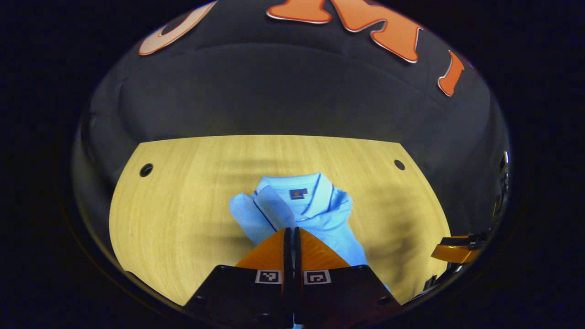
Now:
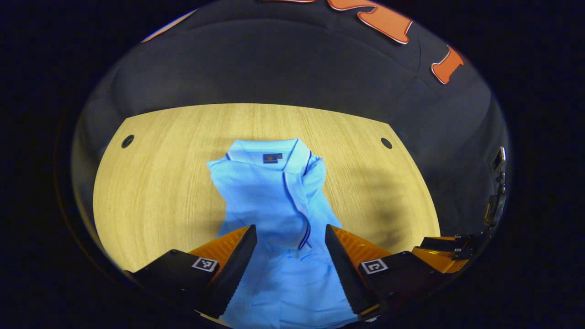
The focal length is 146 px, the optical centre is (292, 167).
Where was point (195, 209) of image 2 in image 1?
[229, 240]
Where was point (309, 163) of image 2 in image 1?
[333, 197]
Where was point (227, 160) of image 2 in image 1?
[256, 196]
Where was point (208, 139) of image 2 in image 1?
[234, 173]
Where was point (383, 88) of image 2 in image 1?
[393, 111]
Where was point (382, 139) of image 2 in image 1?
[395, 161]
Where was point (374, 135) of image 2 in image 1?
[387, 158]
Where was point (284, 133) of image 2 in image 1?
[306, 165]
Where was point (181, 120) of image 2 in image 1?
[203, 151]
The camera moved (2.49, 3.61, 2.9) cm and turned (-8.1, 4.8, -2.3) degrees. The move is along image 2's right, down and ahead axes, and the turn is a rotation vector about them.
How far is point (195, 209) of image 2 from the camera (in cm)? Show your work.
Match in image 1: (229, 240)
Lens distortion: too large to triangulate
Depth by eye: about 20.4 cm
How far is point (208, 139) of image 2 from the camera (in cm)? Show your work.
Match in image 1: (234, 173)
Lens distortion: too large to triangulate
Depth by eye: about 29.5 cm
